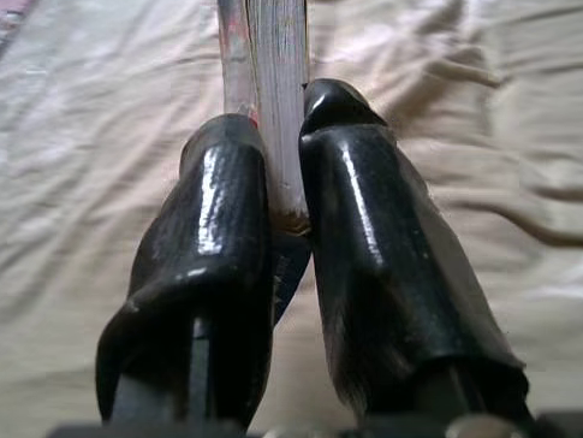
[INFO] camera range gap pixel x=19, y=373 over pixel x=267, y=124: 312 mm.
[INFO] camera range gap pixel x=137, y=63 over pixel x=112, y=290: 217 mm.
[INFO] camera range gap pixel x=381, y=104 over pixel x=255, y=61: 339 mm.
[INFO] pixel x=112, y=290 distance from pixel x=19, y=373: 98 mm.
[INFO] lens-to-pixel x=111, y=300 distance: 407 mm.
[INFO] distance between pixel x=255, y=61 and pixel x=137, y=63: 611 mm.
